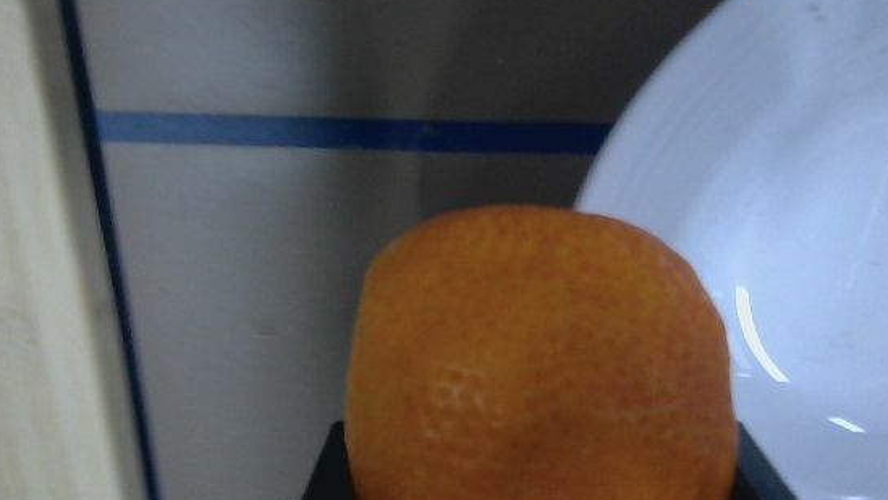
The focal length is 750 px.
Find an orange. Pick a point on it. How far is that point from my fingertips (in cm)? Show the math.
Where the fingertips would meet: at (531, 458), depth ~ 16.0 cm
Orange: at (542, 419), depth ~ 11.9 cm
Forward = object depth - fingertip depth = 11.9 - 16.0 = -4.1 cm
Right of the fingertips ~ -0.1 cm
Down from the fingertips ~ -2.1 cm
Total distance = sqrt(forward**2 + right**2 + down**2) = sqrt((-4.1)**2 + (-0.1)**2 + (-2.1)**2) = 4.6 cm
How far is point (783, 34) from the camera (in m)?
0.17
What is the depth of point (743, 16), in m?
0.17
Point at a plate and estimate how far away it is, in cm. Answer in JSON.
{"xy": [801, 149], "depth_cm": 20.1}
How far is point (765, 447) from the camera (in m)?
0.24
